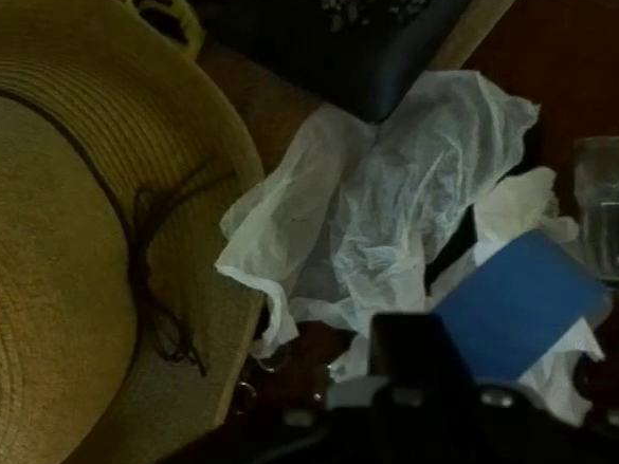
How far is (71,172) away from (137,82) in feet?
0.239

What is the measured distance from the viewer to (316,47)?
374 mm

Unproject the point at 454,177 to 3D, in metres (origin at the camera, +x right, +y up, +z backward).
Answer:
(0.061, 0.023, -0.337)

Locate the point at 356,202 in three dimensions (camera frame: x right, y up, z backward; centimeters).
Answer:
(2.1, 1.3, -35.8)

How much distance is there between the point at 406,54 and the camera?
14.02 inches

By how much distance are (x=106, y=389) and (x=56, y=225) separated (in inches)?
3.40

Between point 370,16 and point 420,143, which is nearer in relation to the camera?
point 420,143

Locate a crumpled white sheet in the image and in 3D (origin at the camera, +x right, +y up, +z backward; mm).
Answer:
(411, 186), at (44, 19, -342)

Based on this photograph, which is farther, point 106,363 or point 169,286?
point 169,286

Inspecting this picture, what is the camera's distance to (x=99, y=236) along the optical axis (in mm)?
342

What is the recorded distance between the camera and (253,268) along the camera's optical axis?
0.344 metres

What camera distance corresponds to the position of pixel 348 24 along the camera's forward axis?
38.1cm

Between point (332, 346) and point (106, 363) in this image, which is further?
point (332, 346)

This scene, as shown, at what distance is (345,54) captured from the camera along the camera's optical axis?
14.53 inches

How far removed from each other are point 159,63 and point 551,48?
7.29 inches

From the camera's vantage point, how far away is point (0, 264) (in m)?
0.288

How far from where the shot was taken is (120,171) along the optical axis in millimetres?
375

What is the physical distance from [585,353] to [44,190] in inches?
9.09
